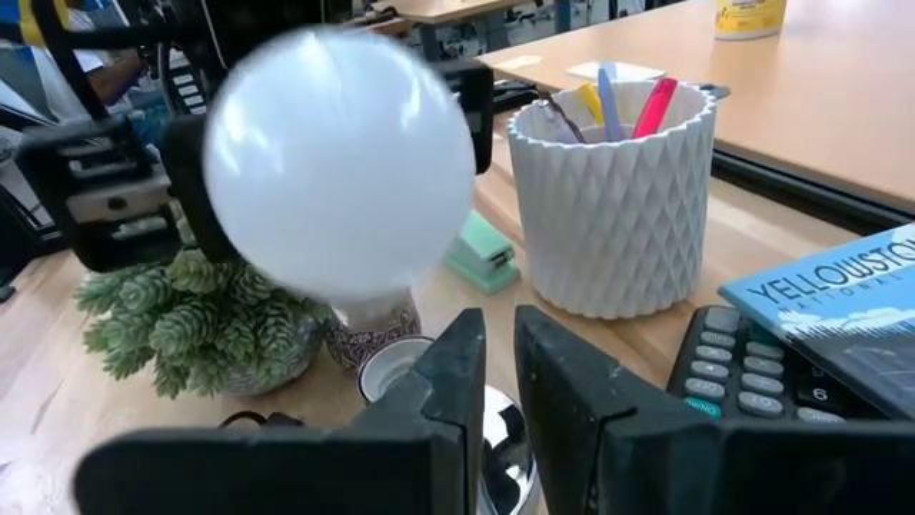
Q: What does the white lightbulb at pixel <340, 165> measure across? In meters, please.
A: 0.057 meters.
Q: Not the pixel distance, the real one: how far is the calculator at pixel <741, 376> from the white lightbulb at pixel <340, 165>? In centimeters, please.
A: 21.2 centimeters.
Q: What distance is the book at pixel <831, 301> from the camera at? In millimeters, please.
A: 236 millimeters.
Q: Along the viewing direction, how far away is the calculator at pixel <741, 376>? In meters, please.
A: 0.216 meters.
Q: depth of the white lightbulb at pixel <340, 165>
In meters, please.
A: 0.094 meters.
